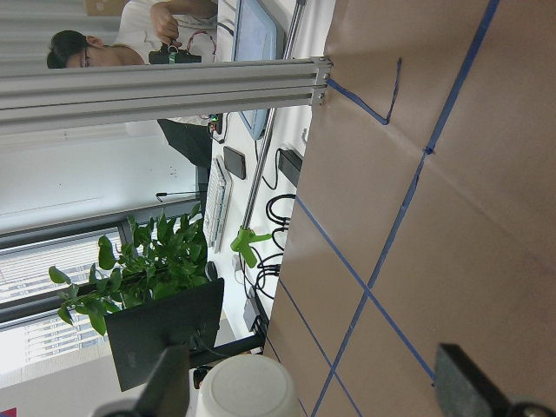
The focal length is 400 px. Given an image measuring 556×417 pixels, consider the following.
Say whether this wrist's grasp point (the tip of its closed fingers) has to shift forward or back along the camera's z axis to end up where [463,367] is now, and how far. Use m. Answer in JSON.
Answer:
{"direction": "back", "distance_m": 0.036}

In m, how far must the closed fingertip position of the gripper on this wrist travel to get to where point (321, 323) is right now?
0.648

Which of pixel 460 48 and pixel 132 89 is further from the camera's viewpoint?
pixel 132 89

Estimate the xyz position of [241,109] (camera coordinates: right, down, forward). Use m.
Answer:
(-0.053, -0.137, 0.556)

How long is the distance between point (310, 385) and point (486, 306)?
0.562m

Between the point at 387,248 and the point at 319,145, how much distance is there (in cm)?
20.8

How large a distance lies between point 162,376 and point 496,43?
15.40 inches

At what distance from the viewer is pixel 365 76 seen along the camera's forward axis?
0.530 metres

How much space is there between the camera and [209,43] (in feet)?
4.143

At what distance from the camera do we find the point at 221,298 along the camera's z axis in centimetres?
115.2

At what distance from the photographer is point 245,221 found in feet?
3.313

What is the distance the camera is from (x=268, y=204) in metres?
0.882

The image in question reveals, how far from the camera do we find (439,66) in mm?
425

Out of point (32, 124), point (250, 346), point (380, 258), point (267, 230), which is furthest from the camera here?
point (250, 346)

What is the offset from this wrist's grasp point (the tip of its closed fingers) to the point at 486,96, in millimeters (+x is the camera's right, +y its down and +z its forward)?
(185, -164, 224)

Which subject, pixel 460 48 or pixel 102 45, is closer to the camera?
pixel 460 48

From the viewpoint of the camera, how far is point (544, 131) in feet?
1.124

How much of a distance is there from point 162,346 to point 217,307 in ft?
0.645

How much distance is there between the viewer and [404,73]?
0.470 metres

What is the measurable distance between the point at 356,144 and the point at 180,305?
71.5 cm

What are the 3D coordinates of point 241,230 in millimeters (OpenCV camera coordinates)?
(-99, 56, 1029)

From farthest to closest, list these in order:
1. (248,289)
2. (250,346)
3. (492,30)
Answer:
(248,289)
(250,346)
(492,30)

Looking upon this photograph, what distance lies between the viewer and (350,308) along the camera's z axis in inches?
26.66

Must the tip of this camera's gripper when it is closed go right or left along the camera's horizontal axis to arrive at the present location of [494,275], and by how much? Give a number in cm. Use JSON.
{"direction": "right", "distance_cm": 20.9}

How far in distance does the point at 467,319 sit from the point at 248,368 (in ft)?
1.138

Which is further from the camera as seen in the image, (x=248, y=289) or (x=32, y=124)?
(x=248, y=289)

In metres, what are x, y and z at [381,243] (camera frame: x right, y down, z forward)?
(0.144, 0.050, 0.569)
